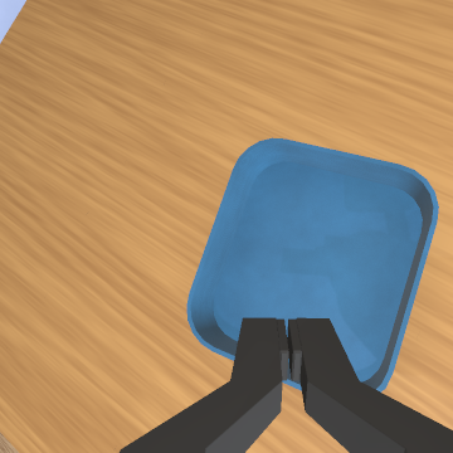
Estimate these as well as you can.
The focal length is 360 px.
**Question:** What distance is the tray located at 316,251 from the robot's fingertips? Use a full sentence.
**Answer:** The gap from the gripper tips to the tray located at 316,251 is around 0.203 m.

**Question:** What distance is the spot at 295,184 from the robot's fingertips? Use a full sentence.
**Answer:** The gap from the gripper tips to the spot at 295,184 is around 0.226 m.

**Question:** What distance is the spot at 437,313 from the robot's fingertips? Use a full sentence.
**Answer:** The gap from the gripper tips to the spot at 437,313 is around 0.215 m.

